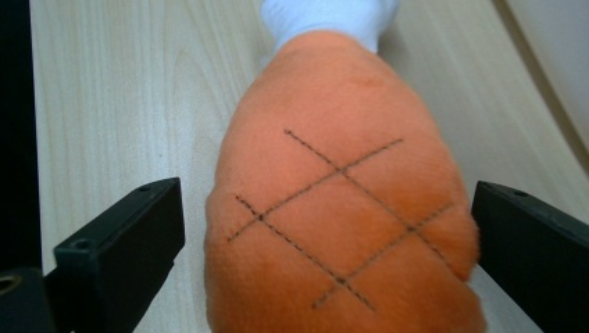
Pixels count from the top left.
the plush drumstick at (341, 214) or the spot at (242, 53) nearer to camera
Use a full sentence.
In the comparison between the plush drumstick at (341, 214) and the spot at (242, 53), the closer to the camera is the plush drumstick at (341, 214).
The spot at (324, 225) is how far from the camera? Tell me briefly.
The spot at (324, 225) sits 7.1 cm from the camera.
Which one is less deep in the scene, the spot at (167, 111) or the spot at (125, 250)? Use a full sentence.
In the depth comparison of the spot at (167, 111) and the spot at (125, 250), the closer one is the spot at (125, 250).
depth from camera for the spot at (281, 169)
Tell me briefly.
The depth of the spot at (281, 169) is 7.7 cm.
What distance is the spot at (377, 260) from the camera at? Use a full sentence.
The camera is separated from the spot at (377, 260) by 6.8 cm.
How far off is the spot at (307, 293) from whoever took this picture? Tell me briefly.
The scene depth at the spot at (307, 293) is 6.6 cm.
